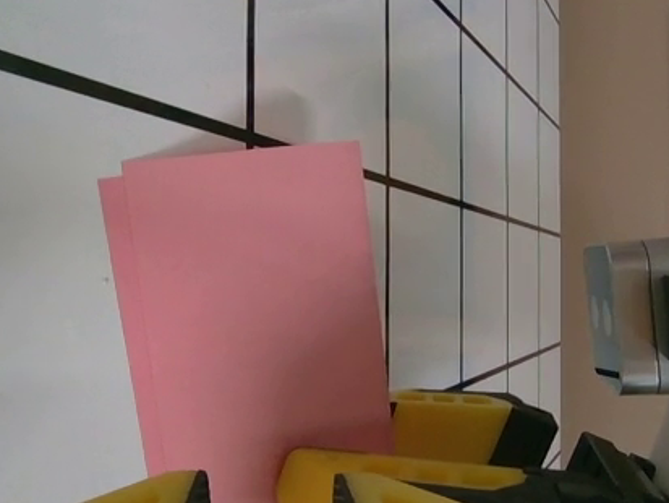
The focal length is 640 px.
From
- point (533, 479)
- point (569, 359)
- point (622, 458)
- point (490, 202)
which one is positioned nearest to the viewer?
point (533, 479)

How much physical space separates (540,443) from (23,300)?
17.7cm

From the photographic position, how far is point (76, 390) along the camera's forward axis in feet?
0.433

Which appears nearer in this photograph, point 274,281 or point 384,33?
point 274,281

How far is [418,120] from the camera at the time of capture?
31.2cm

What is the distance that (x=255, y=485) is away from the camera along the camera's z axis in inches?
6.90

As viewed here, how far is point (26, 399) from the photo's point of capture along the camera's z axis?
0.121 meters

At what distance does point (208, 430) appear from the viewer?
0.547ft

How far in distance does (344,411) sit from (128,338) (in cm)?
7.0

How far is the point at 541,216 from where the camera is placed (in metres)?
0.558

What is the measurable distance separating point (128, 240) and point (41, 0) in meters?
0.054

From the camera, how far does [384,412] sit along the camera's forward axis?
7.51 inches

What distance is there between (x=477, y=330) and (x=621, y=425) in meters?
0.340

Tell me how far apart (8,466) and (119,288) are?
0.146 ft

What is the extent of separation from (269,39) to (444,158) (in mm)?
162

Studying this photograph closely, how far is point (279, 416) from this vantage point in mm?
178

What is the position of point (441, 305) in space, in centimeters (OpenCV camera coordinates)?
(5.4, 2.8, 33.6)

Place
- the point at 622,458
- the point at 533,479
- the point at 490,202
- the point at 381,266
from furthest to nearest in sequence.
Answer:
the point at 490,202
the point at 381,266
the point at 622,458
the point at 533,479

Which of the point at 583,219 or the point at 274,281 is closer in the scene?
the point at 274,281

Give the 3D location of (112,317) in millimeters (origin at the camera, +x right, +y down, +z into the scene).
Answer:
(-51, 15, 142)

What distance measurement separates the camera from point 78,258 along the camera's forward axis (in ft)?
0.437

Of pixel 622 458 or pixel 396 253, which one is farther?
pixel 396 253

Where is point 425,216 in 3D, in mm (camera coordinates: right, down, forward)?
(43, -17, 317)
